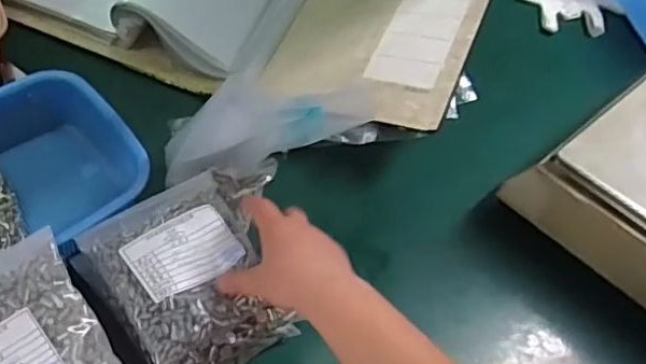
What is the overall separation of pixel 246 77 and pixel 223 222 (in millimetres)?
252

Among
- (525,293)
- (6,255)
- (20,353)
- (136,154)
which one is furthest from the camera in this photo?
(525,293)

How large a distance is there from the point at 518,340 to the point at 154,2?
0.564m

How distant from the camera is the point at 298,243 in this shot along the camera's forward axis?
19.40 inches

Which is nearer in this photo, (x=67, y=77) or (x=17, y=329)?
(x=17, y=329)

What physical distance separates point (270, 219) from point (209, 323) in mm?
103

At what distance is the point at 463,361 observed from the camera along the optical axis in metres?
0.638

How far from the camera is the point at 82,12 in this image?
2.652 feet

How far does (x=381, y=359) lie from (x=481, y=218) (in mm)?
367

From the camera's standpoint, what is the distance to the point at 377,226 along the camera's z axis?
70.9 centimetres

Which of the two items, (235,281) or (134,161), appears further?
(134,161)

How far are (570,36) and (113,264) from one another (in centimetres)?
73.0

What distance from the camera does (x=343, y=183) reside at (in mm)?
717

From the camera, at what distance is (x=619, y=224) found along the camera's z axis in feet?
2.094

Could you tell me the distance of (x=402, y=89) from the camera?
753mm

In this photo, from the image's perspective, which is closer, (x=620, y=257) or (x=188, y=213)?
(x=188, y=213)

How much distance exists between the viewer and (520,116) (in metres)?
0.836

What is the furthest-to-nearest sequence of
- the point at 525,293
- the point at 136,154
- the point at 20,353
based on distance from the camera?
the point at 525,293
the point at 136,154
the point at 20,353

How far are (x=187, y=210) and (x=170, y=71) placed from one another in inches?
10.99

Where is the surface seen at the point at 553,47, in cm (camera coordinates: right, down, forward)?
(30.0, -18.1, 94.4)

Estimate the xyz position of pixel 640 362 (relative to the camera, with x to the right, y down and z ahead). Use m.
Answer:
(0.292, 0.174, 0.672)

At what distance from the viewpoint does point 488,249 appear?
2.396 feet

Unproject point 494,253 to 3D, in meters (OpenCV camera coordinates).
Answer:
(0.176, 0.078, 0.727)
